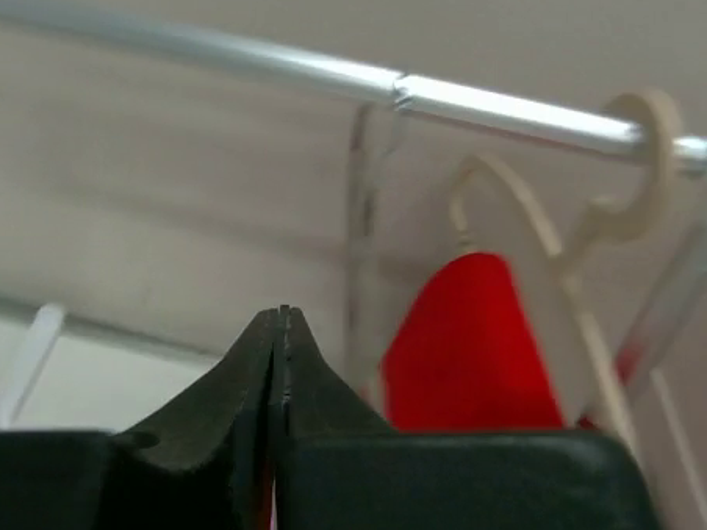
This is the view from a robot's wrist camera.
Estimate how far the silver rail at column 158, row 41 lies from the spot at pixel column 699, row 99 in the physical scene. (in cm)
Roughly 44 centimeters.
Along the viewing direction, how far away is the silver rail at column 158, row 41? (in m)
0.32 meters from the camera.
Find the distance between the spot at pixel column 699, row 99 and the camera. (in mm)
Close to 524 millimeters.
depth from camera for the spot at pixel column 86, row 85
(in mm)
Around 580 millimeters.
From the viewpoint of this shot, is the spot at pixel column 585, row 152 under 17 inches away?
Yes.
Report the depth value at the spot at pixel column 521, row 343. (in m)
Somewhere near 0.45 meters.
